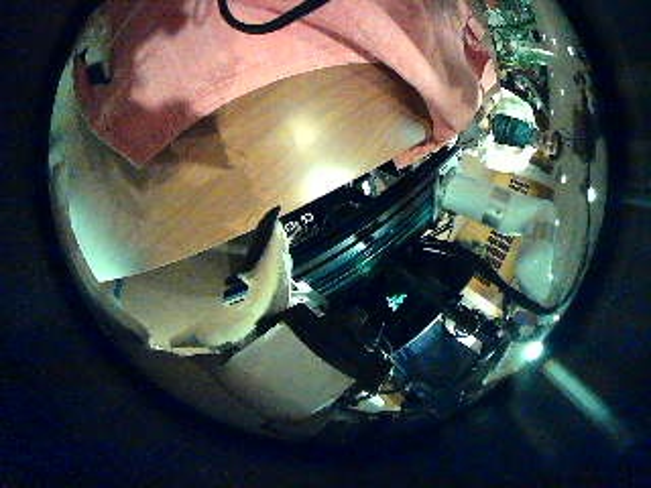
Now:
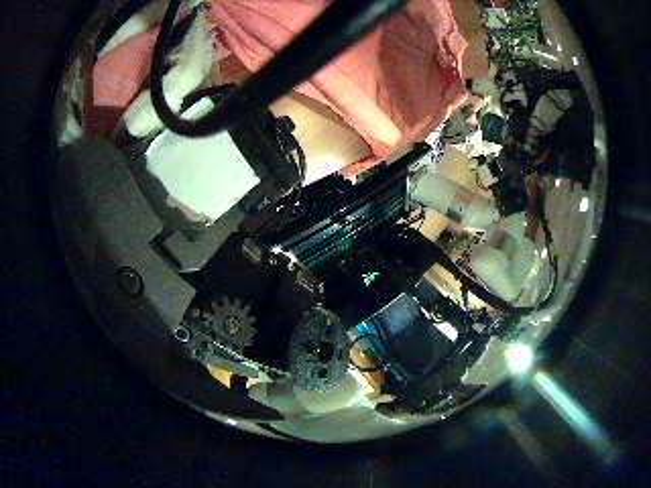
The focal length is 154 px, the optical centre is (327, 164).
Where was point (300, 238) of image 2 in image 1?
[316, 264]
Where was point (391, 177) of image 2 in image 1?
[420, 183]
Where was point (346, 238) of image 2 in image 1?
[371, 259]
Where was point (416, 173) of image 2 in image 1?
[444, 177]
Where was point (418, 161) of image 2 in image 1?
[446, 163]
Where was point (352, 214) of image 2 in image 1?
[379, 230]
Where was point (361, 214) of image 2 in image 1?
[387, 229]
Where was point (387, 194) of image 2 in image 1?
[416, 202]
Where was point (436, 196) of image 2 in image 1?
[467, 200]
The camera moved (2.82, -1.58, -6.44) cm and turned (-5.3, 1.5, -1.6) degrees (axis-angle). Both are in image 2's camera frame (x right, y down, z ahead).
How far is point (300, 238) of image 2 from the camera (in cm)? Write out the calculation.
Same point in image 1: (316, 264)
Lens distortion: too large to triangulate
Depth ~ 29.0 cm
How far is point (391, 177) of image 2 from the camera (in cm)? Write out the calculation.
Same point in image 1: (420, 183)
Lens distortion: too large to triangulate
Depth ~ 34.7 cm
